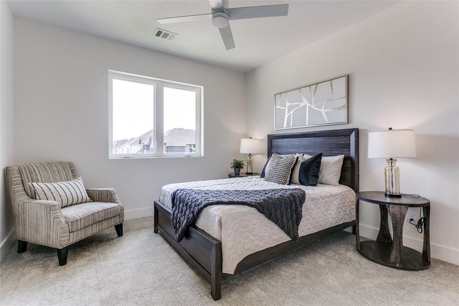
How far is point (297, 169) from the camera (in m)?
2.916
